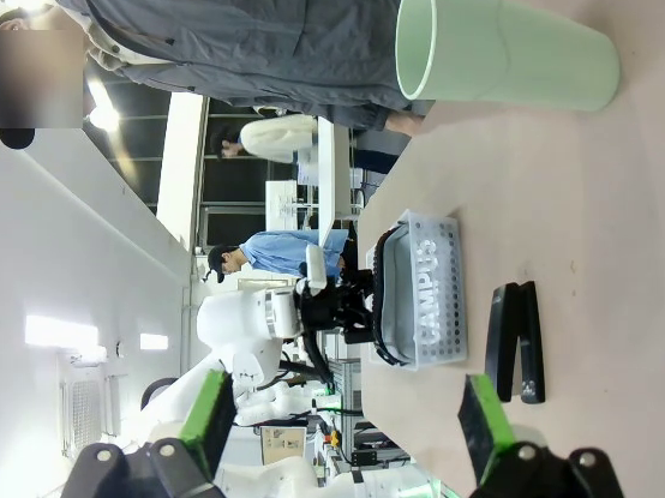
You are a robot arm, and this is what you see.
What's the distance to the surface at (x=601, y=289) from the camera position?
About 0.291 m.
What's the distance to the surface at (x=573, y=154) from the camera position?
About 0.326 m.
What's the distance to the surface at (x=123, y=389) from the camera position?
About 3.255 m.
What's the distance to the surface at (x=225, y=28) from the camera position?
About 0.621 m.
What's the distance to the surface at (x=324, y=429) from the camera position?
About 2.636 m.
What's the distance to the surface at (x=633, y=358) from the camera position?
About 0.250 m.
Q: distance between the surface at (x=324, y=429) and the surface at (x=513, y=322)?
About 2.520 m.
